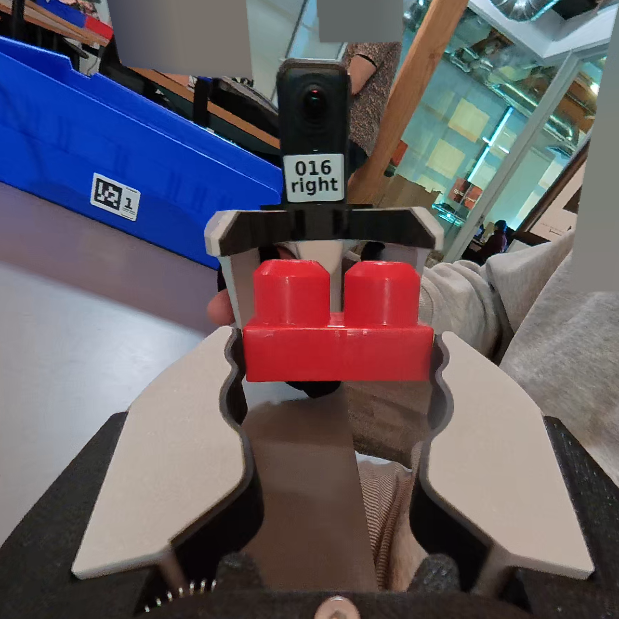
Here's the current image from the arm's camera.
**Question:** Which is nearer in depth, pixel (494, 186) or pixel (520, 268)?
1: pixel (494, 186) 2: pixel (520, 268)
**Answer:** 2: pixel (520, 268)

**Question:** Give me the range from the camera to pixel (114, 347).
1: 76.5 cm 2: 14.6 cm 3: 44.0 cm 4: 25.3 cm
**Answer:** 4: 25.3 cm

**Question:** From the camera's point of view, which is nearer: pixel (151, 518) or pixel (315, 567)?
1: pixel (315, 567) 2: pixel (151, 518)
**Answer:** 2: pixel (151, 518)

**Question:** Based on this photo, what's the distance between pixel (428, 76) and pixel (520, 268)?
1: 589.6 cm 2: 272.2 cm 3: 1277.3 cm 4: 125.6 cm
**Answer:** 2: 272.2 cm

